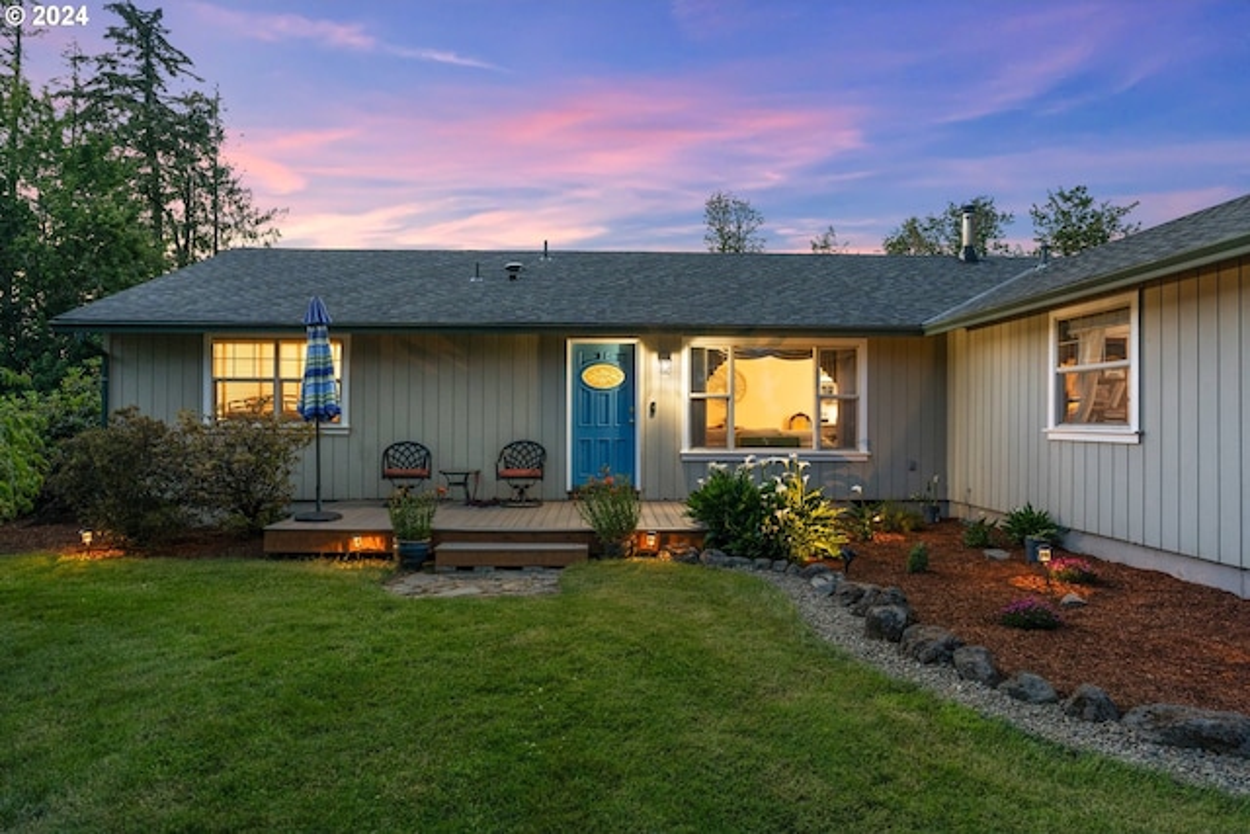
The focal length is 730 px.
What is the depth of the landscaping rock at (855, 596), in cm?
519.5
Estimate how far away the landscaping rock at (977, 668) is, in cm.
371.1
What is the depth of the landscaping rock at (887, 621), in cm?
437.9
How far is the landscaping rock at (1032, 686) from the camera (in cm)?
345.1
